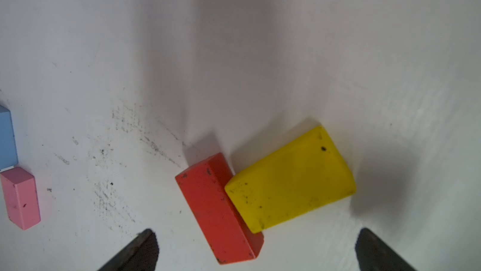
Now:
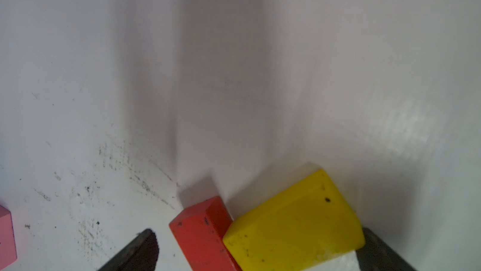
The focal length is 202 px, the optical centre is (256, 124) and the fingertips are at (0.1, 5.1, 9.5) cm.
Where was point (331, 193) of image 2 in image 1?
[327, 143]
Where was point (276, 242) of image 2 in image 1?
[273, 189]
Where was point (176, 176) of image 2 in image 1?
[182, 135]
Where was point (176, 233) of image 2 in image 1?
[181, 185]
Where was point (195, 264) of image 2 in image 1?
[198, 213]
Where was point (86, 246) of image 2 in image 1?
[101, 207]
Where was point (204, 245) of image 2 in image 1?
[206, 194]
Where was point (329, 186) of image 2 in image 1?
[326, 137]
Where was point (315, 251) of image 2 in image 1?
[309, 198]
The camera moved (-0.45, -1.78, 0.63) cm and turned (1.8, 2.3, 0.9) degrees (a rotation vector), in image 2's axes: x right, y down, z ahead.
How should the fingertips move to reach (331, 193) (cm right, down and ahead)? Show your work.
Match in image 1: (327, 143)
Lens distortion: small
With the camera's turn undone = (327, 143) rotated by (-1.8, -2.3, -0.9) degrees = (319, 148)
Shift in y = 148 − 193 = -45 px
Pixels from centre = 148 − 124 = 24 px
Depth = (focal length × move down − pixels from centre × move ahead) / shift = (202 × (-1.78) − 24 × 0.63) / (-45) = (-359.56 − 15.12) / (-45) = -374.68 / (-45) = 8.3 cm
Right of the camera = (x − centre x) × depth / focal length = (331 − 256) × 8.3 / 202 = 3.1 cm
Down from the camera = (y − centre y) × depth / focal length = (193 − 124) × 8.3 / 202 = 2.8 cm
From the fingertips = (right, down, depth) − fingertips = (3.1, 2.8, 8.3) − (0.1, 5.1, 9.5) = (3.0, -2.3, -1.2) cm
If I closed now, would that point be between the fingertips? no
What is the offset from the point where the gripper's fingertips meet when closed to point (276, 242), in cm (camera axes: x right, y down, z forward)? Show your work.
Match in image 1: (273, 189)
Lens distortion: small
With the camera's turn undone = (273, 189) rotated by (-1.8, -2.3, -0.9) degrees = (266, 196)
Shift in y = 196 − 242 = -46 px
Pixels from centre = 196 − 124 = 72 px
Depth = (focal length × move down − pixels from centre × move ahead) / shift = (202 × (-1.78) − 72 × 0.63) / (-46) = (-359.56 − 45.36) / (-46) = -404.92 / (-46) = 8.8 cm
Right of the camera ≈ 0.9 cm
Down from the camera ≈ 4.8 cm
From the fingertips = (right, down, depth) − fingertips = (0.9, 4.8, 8.8) − (0.1, 5.1, 9.5) = (0.8, -0.3, -0.7) cm
If I closed now, would that point be between the fingertips? yes
